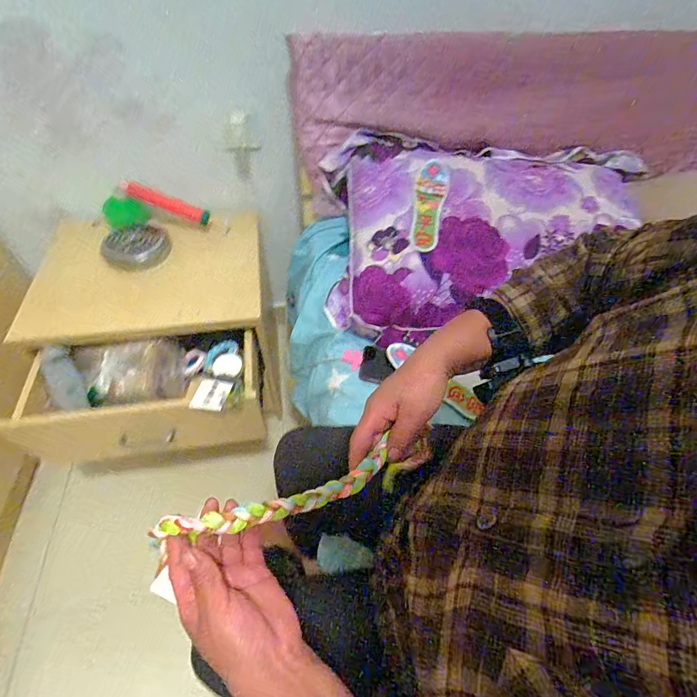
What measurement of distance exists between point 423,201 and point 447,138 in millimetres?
299

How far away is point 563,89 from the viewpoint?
78.9 centimetres

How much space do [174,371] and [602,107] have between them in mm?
1144

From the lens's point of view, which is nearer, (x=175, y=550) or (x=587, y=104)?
(x=175, y=550)

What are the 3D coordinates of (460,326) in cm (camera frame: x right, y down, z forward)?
(11.0, -2.2, 37.5)

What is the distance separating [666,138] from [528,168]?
0.455m

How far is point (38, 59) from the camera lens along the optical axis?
28.60 inches

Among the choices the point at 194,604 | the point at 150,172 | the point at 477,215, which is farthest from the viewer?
the point at 150,172

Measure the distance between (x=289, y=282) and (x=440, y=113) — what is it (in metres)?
0.531

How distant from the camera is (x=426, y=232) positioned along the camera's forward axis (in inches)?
30.09

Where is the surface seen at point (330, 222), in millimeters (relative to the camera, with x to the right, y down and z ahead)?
(-45, -311, 941)

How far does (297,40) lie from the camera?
69.5cm

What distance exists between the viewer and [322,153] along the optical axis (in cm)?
85.4

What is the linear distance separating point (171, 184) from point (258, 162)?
23.7cm

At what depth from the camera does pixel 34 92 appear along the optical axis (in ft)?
2.523

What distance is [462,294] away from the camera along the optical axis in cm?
75.3

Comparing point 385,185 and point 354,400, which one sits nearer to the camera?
point 354,400

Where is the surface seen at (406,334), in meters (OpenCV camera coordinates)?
(0.119, -0.028, 0.776)

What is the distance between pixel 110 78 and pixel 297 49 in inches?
15.07

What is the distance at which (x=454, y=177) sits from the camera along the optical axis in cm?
80.5

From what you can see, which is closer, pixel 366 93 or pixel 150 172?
pixel 366 93

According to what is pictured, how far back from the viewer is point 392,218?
784 millimetres

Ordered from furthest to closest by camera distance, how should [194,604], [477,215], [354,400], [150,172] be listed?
1. [150,172]
2. [477,215]
3. [354,400]
4. [194,604]
